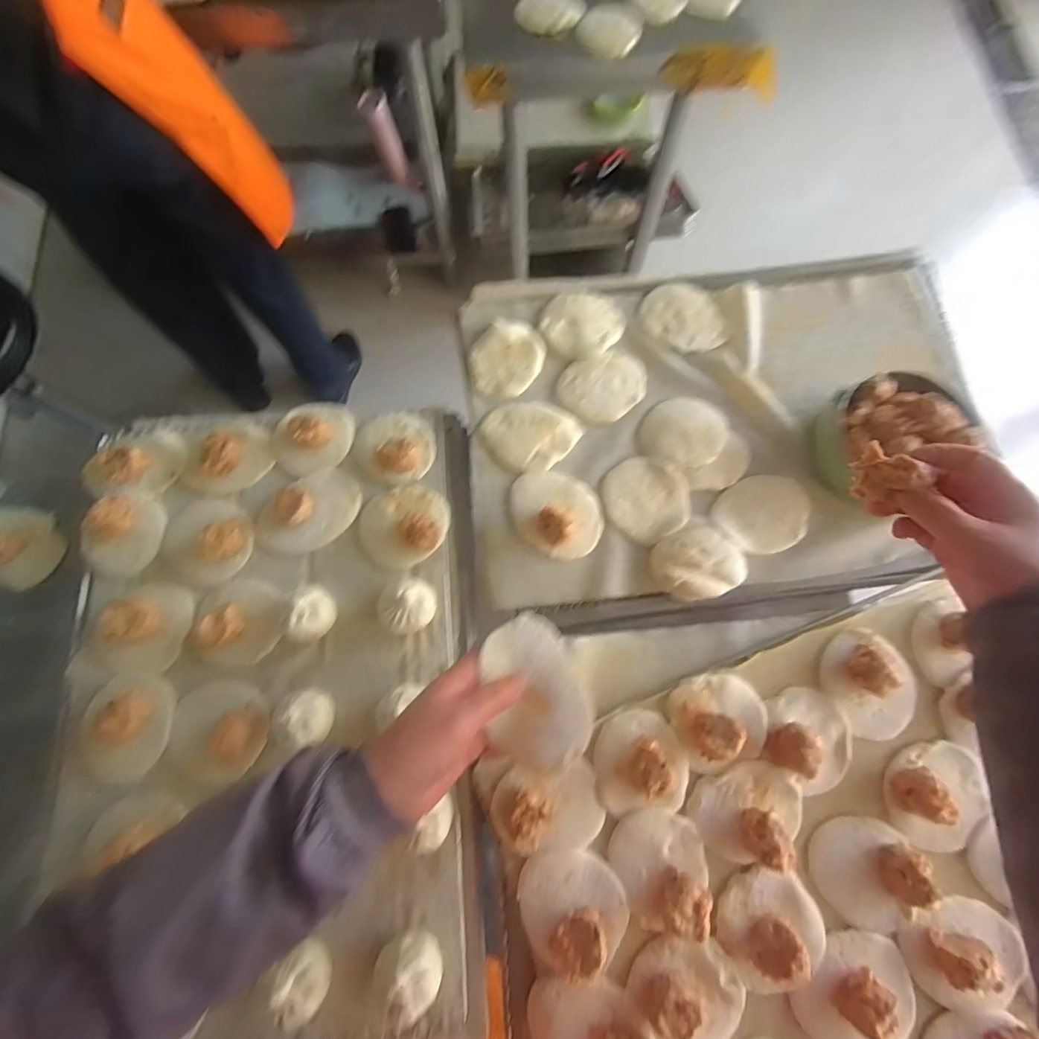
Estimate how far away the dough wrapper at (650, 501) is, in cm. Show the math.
Opposite edges: (600, 498), (690, 498)
Actual size ~ 10.0 cm
Size in pixels = 690 - 600 = 90 px
Focal length ~ 470 px
Depth = focal length * actual size / size in pixels = 470 * 10.0 / 90 = 52.2 cm
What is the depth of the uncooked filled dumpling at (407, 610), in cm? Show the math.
Opposite edges: (376, 606), (438, 606)
Actual size ~ 6.3 cm
Size in pixels = 438 - 376 = 62 px
Depth = focal length * actual size / size in pixels = 470 * 6.3 / 62 = 47.8 cm
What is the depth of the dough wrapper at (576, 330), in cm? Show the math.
Opposite edges: (537, 325), (625, 325)
Actual size ~ 10.6 cm
Size in pixels = 625 - 537 = 88 px
Depth = focal length * actual size / size in pixels = 470 * 10.6 / 88 = 56.6 cm
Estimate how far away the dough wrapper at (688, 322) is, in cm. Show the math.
Opposite edges: (638, 318), (724, 318)
Actual size ~ 10.6 cm
Size in pixels = 724 - 638 = 86 px
Depth = focal length * actual size / size in pixels = 470 * 10.6 / 86 = 57.9 cm
